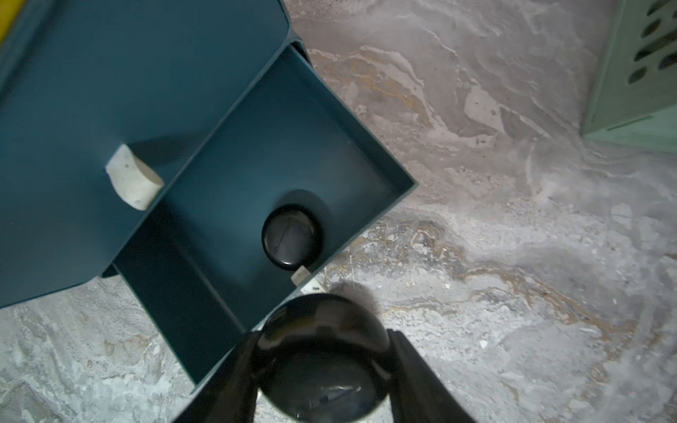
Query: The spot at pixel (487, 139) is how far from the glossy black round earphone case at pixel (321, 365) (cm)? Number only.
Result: 18.4
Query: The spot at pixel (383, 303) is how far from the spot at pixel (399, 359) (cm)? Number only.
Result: 12.8
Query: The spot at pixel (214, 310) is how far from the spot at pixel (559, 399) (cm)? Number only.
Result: 26.8
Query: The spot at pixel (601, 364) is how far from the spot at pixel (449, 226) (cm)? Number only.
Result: 13.0
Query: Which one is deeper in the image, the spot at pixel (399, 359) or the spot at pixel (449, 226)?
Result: spot at pixel (449, 226)
